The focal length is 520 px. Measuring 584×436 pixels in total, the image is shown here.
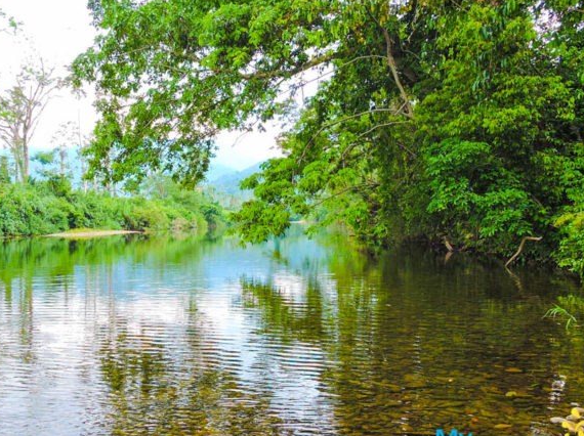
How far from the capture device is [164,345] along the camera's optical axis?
694 centimetres

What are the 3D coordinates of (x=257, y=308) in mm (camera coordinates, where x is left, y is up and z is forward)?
(658, -1719, 9906)

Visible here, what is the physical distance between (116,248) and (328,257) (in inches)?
485

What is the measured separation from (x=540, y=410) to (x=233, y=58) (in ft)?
34.6

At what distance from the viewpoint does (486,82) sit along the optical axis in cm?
737

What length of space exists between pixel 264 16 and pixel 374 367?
800cm

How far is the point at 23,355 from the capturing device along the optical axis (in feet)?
20.6

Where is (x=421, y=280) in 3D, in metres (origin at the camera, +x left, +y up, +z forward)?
(-3.34, -1.63, 13.71)

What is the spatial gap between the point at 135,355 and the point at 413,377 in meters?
3.31

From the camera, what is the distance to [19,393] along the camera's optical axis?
4930 millimetres

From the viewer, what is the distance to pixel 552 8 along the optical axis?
1067 cm

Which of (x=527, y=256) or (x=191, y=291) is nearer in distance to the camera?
(x=191, y=291)

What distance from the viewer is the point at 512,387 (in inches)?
203

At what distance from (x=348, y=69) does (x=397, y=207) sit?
651cm

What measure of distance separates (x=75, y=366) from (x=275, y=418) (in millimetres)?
2764

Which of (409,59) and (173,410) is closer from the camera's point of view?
(173,410)

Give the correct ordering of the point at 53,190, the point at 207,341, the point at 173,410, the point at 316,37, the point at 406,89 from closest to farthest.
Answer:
1. the point at 173,410
2. the point at 207,341
3. the point at 316,37
4. the point at 406,89
5. the point at 53,190

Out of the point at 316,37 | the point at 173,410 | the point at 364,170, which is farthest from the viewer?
the point at 364,170

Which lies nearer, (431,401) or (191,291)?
(431,401)

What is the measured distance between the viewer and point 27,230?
130 ft

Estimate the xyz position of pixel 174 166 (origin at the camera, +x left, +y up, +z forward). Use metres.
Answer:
(3.63, 1.60, 15.94)

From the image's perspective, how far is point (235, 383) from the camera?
17.5ft

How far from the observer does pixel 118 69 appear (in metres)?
14.1
